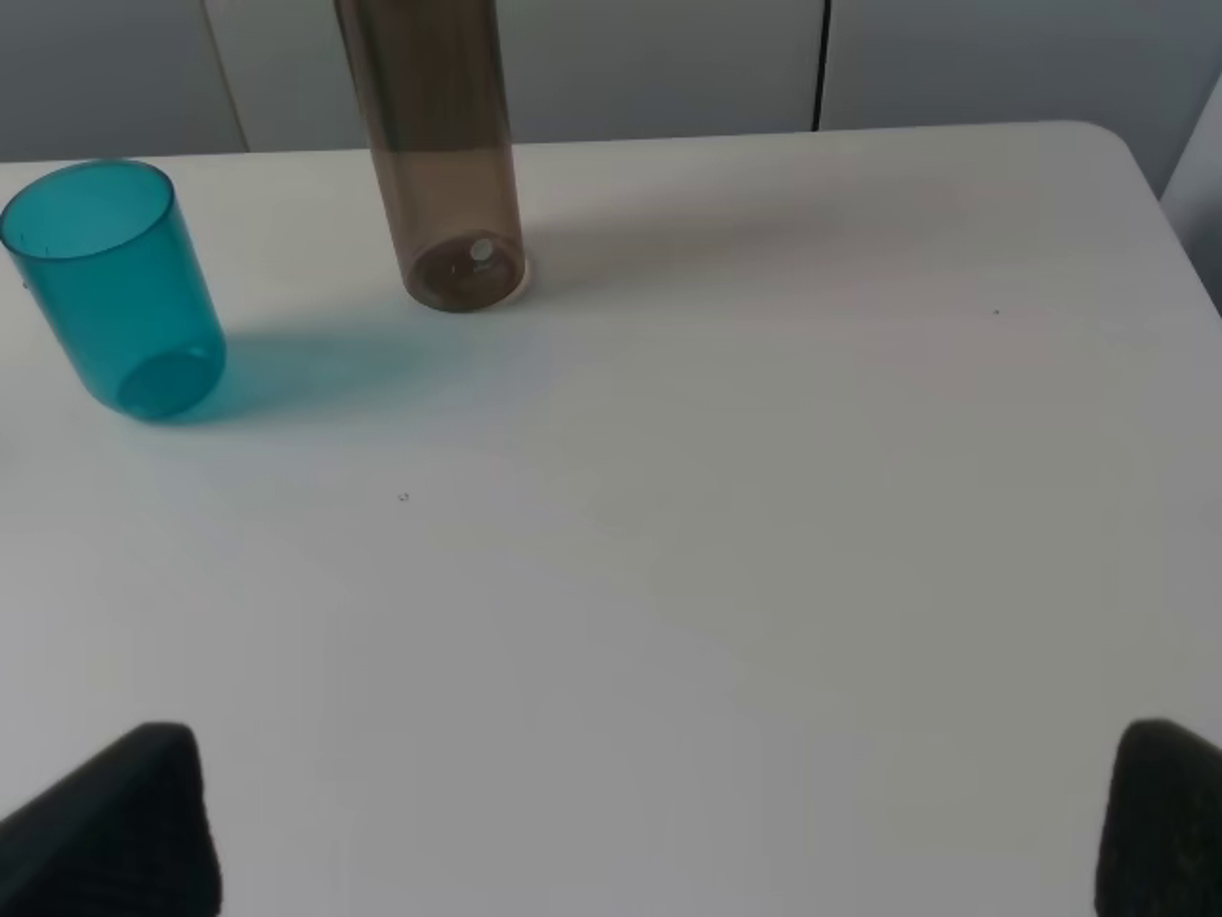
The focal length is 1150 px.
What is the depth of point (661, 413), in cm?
52.2
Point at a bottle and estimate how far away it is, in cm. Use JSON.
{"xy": [422, 56], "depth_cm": 46.8}
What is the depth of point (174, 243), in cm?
48.6
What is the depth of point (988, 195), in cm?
62.3
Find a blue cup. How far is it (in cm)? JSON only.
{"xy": [146, 285], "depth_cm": 47.9}
